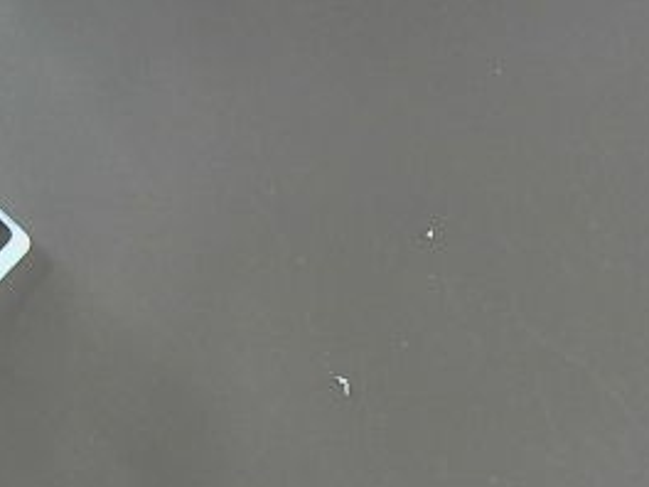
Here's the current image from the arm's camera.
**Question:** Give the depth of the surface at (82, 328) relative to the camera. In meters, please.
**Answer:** I'd estimate 0.429 m.

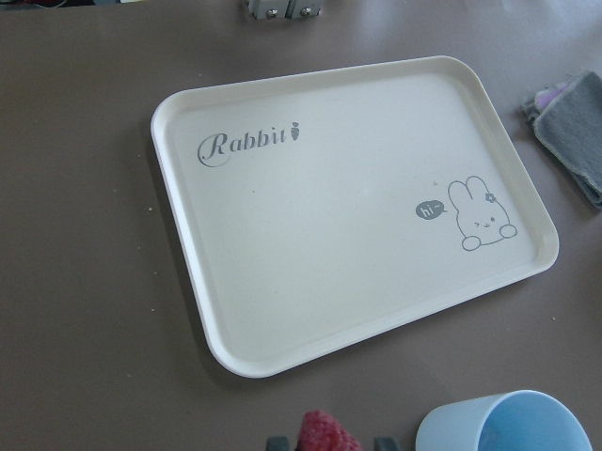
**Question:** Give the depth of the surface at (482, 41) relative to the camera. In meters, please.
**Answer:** I'd estimate 0.459 m.

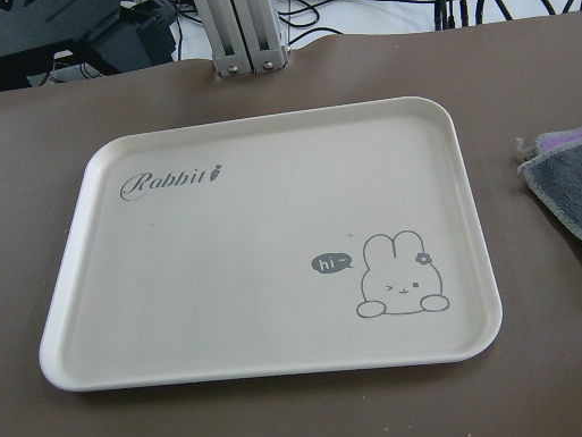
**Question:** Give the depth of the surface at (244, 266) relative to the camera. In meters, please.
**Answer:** I'd estimate 0.385 m.

